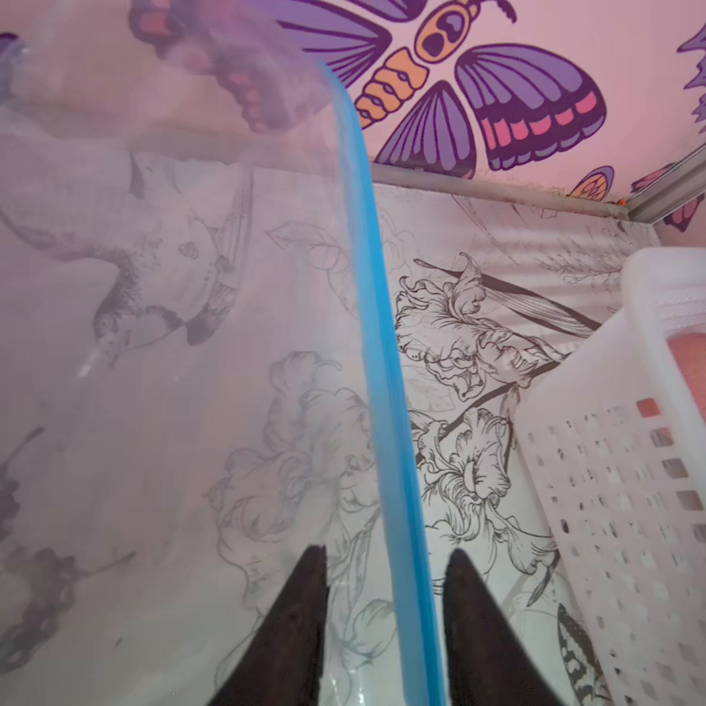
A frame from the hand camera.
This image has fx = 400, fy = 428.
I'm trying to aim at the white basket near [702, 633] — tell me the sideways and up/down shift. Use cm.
right by 11.0 and down by 5.8

